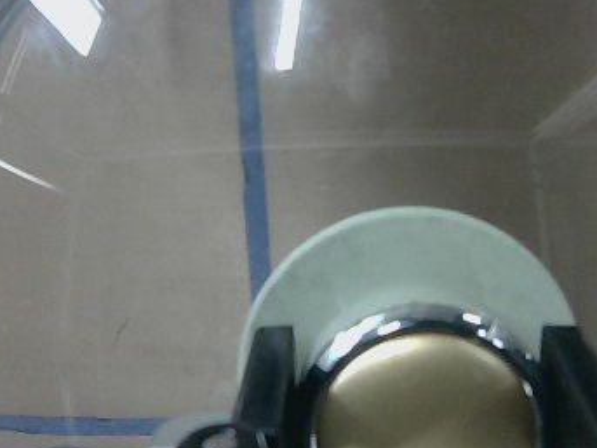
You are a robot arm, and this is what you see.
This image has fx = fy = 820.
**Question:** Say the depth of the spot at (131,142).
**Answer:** Approx. 0.331 m

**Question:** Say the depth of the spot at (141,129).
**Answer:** Approx. 0.329 m

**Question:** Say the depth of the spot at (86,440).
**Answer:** Approx. 0.393 m

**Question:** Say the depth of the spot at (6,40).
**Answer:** Approx. 0.190 m

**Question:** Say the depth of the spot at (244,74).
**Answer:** Approx. 0.320 m

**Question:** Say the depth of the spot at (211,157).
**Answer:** Approx. 0.337 m

